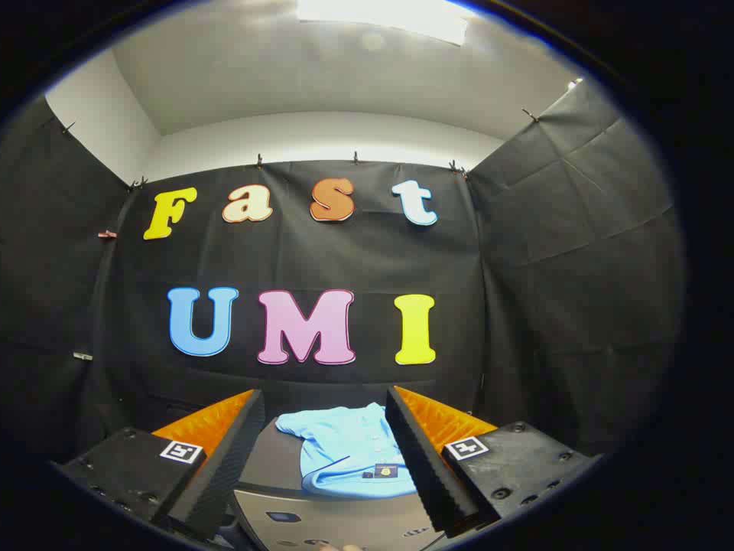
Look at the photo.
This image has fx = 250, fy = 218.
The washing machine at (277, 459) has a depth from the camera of twelve inches.
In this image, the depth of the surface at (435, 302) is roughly thirty-nine inches.
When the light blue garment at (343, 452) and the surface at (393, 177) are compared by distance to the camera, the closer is the light blue garment at (343, 452).
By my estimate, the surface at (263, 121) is sixty-eight inches from the camera.
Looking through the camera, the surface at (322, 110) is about seventy-three inches away.
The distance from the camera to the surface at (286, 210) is forty-one inches.
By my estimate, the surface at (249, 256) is thirty-seven inches from the camera.
